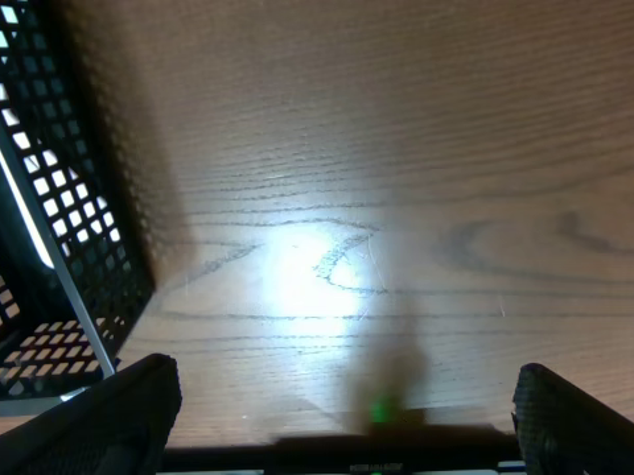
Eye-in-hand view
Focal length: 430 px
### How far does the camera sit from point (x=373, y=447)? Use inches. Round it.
15 in

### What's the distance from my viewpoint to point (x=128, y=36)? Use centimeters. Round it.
27 cm

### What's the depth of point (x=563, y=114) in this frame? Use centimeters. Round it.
25 cm

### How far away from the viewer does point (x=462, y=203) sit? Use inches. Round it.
11 in

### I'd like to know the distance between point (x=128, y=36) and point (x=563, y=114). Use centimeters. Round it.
27 cm

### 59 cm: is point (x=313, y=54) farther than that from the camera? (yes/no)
no

